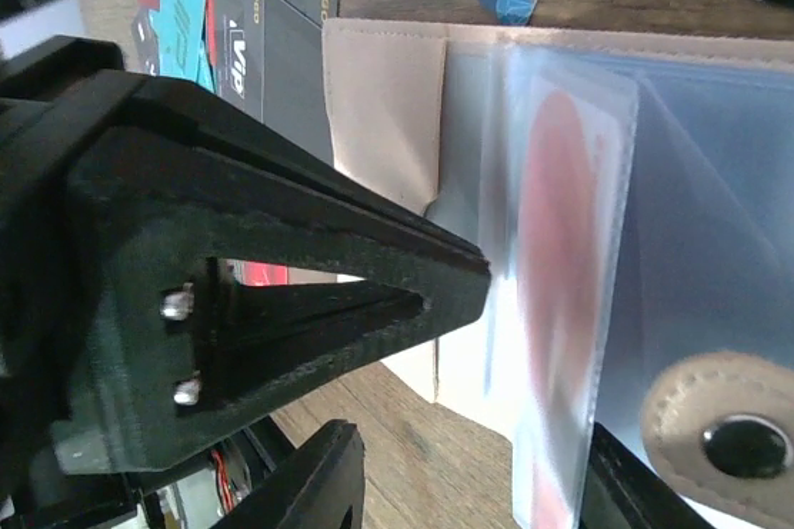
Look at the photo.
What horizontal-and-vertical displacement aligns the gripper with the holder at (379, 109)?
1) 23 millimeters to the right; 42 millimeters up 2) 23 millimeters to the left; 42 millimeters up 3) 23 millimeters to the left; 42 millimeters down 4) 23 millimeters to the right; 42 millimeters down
2
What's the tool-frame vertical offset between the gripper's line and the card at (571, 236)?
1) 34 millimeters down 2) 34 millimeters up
2
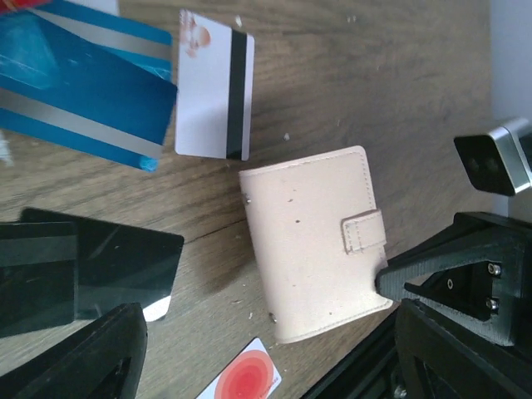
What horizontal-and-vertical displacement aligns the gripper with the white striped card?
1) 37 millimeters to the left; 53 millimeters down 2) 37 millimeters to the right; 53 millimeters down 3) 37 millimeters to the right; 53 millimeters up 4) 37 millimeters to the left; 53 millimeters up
4
